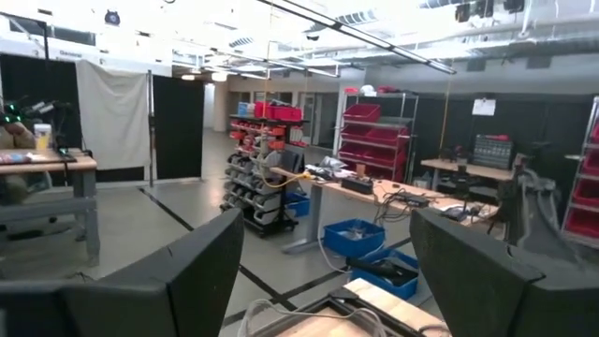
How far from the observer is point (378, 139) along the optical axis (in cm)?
480.8

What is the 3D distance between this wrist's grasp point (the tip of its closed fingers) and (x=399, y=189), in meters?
2.402

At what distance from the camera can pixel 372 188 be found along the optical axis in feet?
7.221

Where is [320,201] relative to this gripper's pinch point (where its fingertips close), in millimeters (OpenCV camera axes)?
(175, 287, 2927)

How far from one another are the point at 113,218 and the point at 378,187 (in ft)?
9.280

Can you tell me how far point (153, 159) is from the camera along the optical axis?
455.5 centimetres

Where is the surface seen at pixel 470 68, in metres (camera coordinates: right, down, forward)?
(2.441, -1.484, 4.357)

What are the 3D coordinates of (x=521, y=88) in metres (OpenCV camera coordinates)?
(2.850, -1.072, 3.885)

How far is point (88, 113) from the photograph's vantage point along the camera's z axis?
3945 mm

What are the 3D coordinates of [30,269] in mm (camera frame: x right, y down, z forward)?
(-2002, 722, 2210)

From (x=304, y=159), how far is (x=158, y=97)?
284.8cm

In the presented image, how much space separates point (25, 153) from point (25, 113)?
26.97 inches

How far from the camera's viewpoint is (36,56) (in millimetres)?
3520

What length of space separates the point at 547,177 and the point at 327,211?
2.609 metres

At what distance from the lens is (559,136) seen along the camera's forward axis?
3509 mm

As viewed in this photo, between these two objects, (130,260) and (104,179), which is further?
(104,179)

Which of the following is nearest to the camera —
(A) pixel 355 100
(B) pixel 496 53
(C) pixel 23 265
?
(C) pixel 23 265

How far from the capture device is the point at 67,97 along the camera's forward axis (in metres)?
3.754

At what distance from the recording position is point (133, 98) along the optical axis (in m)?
4.242

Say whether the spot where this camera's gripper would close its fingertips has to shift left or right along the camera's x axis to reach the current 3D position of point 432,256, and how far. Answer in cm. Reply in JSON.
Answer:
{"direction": "right", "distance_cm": 3.0}

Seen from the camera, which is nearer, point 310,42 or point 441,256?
point 441,256

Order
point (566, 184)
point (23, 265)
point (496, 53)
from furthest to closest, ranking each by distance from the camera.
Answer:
point (496, 53) > point (566, 184) > point (23, 265)

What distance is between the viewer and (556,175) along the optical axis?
349.8 centimetres

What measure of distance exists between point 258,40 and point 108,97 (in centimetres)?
264.7

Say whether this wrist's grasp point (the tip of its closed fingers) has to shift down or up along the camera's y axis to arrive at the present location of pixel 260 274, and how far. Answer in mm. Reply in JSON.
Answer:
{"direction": "down", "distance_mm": 830}

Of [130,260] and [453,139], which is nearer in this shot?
[130,260]

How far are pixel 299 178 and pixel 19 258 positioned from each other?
227.6 cm
